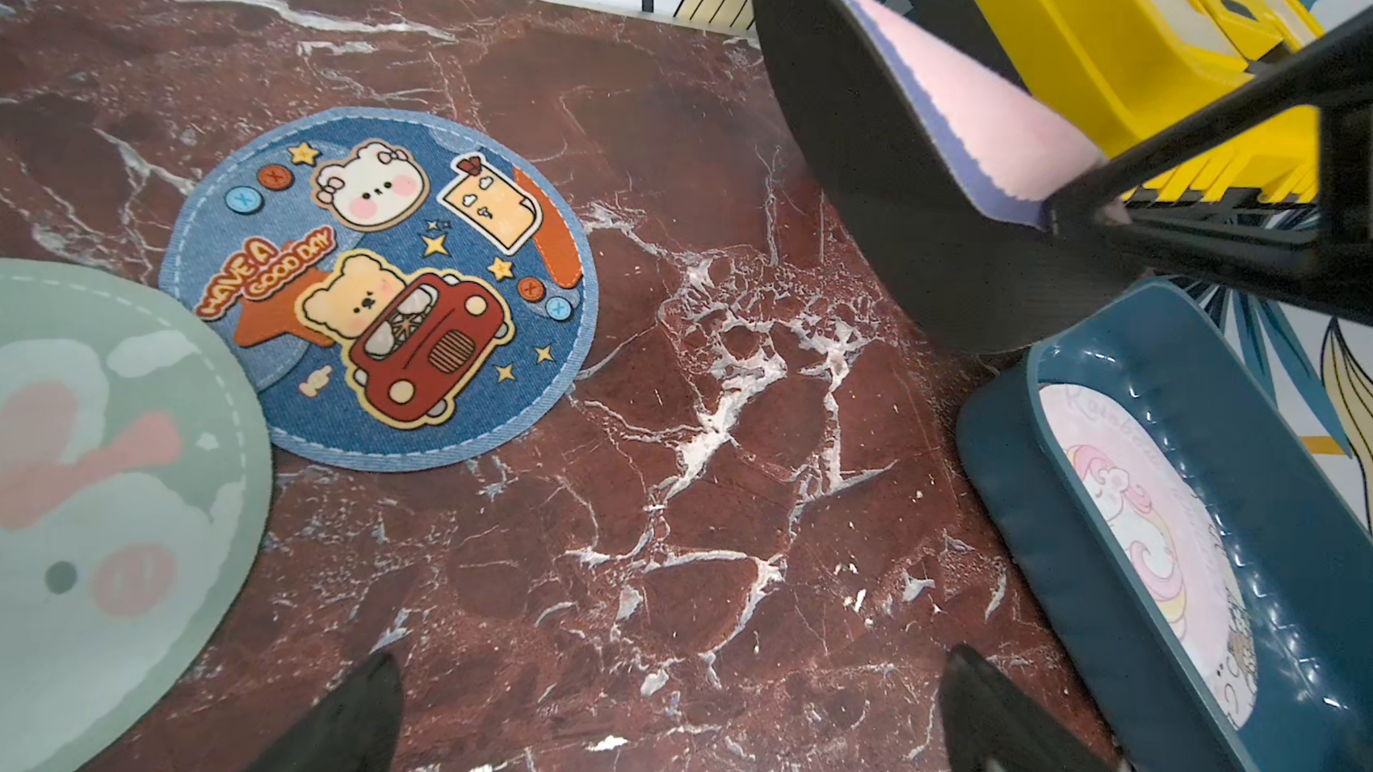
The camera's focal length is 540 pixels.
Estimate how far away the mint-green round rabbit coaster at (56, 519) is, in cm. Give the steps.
Physical size ~ 16.0 cm
Opposite edges: (84, 268), (84, 762)
Apparent size = 762 - 268 = 494 px
Depth = focal length * physical size / apparent size = 540 * 16.0 / 494 = 17.5 cm
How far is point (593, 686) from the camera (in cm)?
22.1
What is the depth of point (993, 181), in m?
0.165
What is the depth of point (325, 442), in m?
0.217
